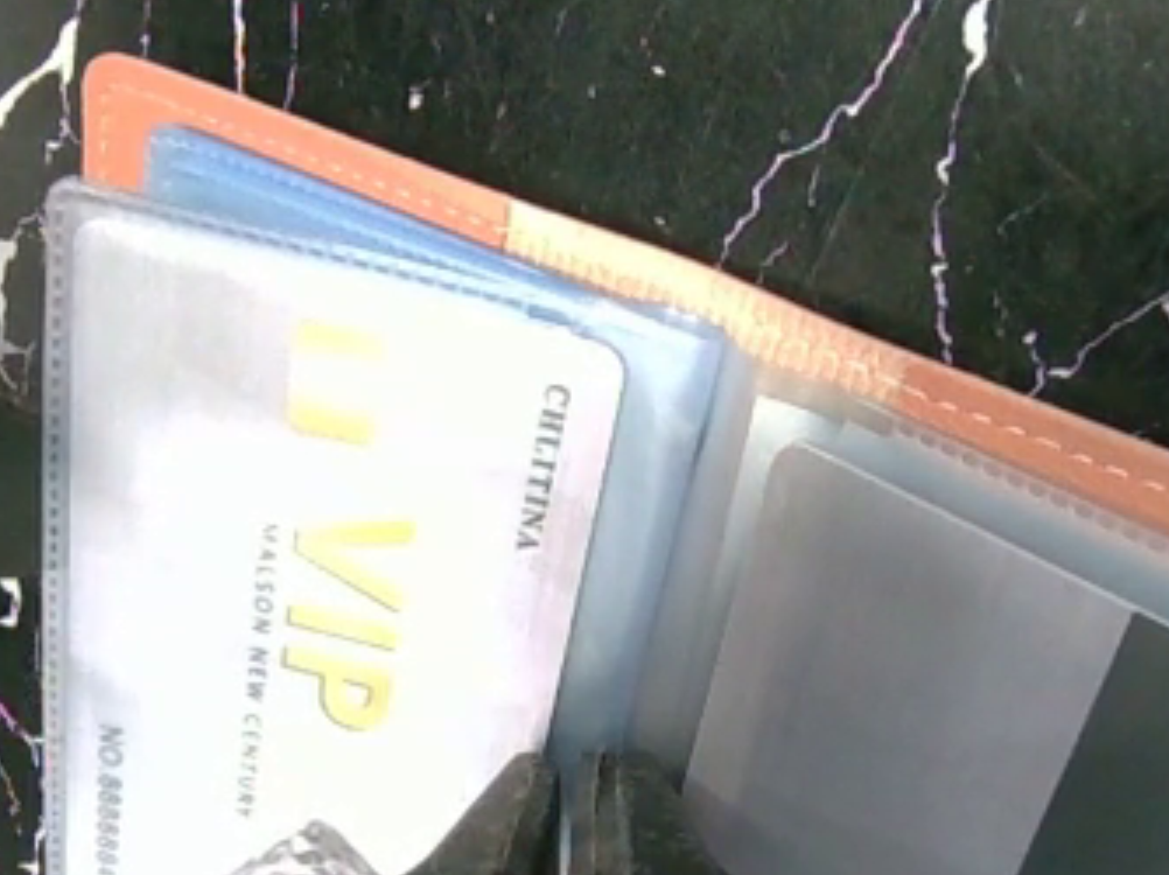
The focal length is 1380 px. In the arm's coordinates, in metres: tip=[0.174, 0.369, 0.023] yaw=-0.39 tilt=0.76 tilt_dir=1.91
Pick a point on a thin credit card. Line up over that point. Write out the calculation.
Thin credit card: at (964, 764)
Going straight down, the gripper lands at: (568, 773)
Gap right in the picture ≈ 0.044 m
Gap up in the picture ≈ 0.012 m
Picture right, in the arm's axes = (cos(yaw), sin(yaw)) = (cos(-0.39), sin(-0.39)) = (0.925, -0.380)
Picture up, in the arm's axes = (-sin(yaw), cos(yaw)) = (0.380, 0.925)
Move = gap right × picture right + gap up × picture up = 0.044 × (0.925, -0.380) + 0.012 × (0.380, 0.925) = (0.045, -0.006) m
Target = tip + move = (0.174, 0.369) + (0.045, -0.006) = (0.219, 0.363) m
Length of the move = √(0.045² + (-0.006)²) = 0.045 m
Lined up before the move (within 0.02 m)? 0.045 ≥ 0.02, so no
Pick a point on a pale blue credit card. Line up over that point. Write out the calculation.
Pale blue credit card: at (201, 176)
Going straight down, the gripper lands at: (568, 773)
Gap right in the picture ≈ -0.042 m
Gap up in the picture ≈ 0.061 m
Picture right, in the arm's axes = (cos(yaw), sin(yaw)) = (cos(-0.39), sin(-0.39)) = (0.925, -0.380)
Picture up, in the arm's axes = (-sin(yaw), cos(yaw)) = (0.380, 0.925)
Move = gap right × picture right + gap up × picture up = -0.042 × (0.925, -0.380) + 0.061 × (0.380, 0.925) = (-0.016, 0.072) m
Target = tip + move = (0.174, 0.369) + (-0.016, 0.072) = (0.158, 0.441) m
Length of the move = √((-0.016)² + 0.072²) = 0.074 m
Lined up before the move (within 0.02 m)? 0.074 ≥ 0.02, so no
